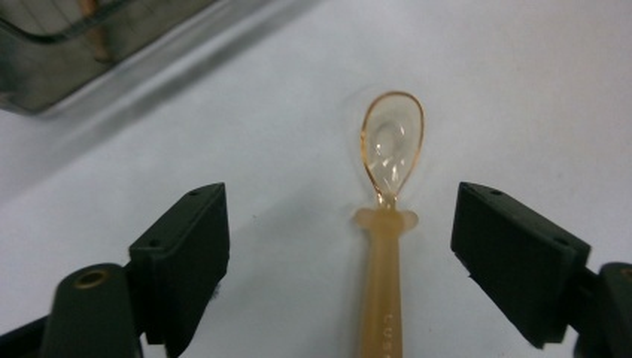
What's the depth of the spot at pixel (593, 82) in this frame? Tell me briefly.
16 centimeters, roughly.
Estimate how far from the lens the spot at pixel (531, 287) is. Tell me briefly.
Estimated at 7 centimeters.
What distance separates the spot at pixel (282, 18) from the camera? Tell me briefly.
It's roughly 15 centimeters from the lens.
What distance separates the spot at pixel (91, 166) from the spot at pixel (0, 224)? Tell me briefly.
4 centimeters
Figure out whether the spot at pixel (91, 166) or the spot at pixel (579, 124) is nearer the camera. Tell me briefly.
Going with the spot at pixel (91, 166).
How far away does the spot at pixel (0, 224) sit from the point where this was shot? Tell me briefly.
I'd say 13 centimeters.
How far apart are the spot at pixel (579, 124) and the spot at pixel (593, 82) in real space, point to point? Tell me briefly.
Roughly 2 centimeters.
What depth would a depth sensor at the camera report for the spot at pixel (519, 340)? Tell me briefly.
Looks like 15 centimeters.
